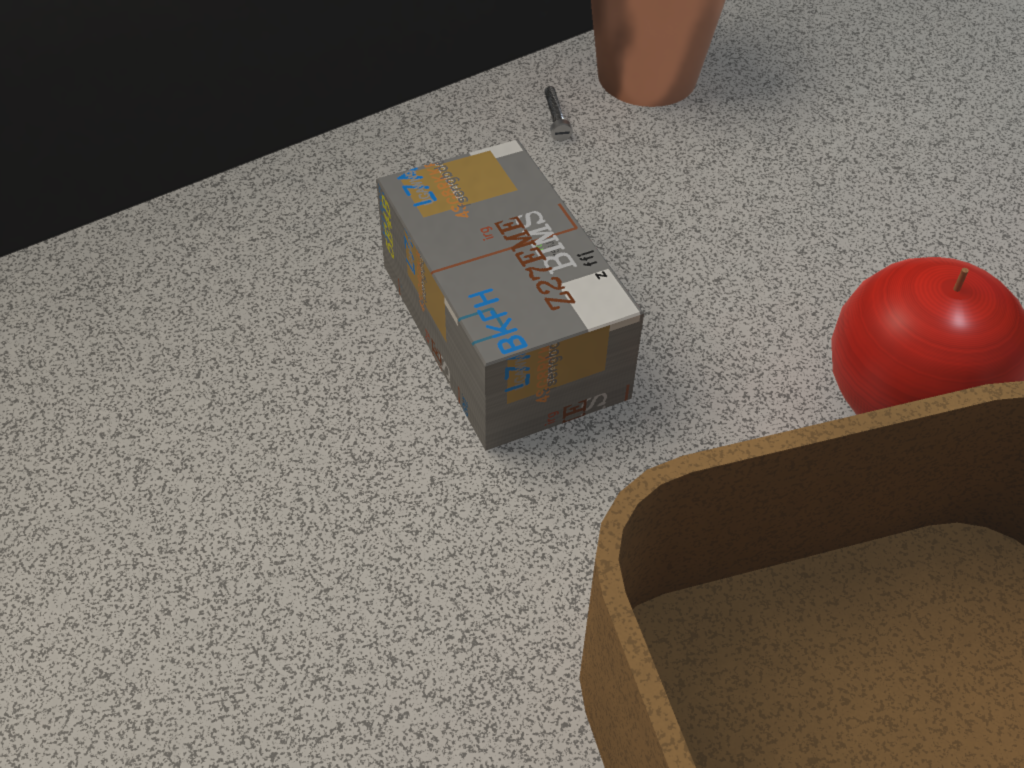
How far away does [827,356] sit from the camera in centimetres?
51.1

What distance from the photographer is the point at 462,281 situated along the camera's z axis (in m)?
0.461

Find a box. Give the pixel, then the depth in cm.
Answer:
(508, 292), 45.7 cm

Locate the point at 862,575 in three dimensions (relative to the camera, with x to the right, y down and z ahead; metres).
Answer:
(0.132, 0.072, 0.436)

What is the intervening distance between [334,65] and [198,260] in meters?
0.251

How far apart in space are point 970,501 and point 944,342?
6.3cm

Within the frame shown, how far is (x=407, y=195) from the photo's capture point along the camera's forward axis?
1.618 feet

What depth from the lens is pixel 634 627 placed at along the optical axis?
0.335 meters

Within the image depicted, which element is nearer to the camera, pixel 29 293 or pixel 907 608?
pixel 907 608

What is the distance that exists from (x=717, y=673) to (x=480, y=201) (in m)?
0.215

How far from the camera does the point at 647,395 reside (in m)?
0.495

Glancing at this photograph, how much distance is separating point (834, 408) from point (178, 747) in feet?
0.955

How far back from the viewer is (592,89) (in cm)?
63.3

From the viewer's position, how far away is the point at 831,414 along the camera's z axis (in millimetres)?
490

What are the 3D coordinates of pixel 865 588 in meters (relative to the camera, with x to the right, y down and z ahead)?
(0.132, 0.076, 0.433)

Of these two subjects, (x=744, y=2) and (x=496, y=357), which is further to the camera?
(x=744, y=2)

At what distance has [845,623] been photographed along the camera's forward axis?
423 mm

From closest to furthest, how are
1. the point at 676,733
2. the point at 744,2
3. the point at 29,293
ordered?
the point at 676,733 < the point at 29,293 < the point at 744,2
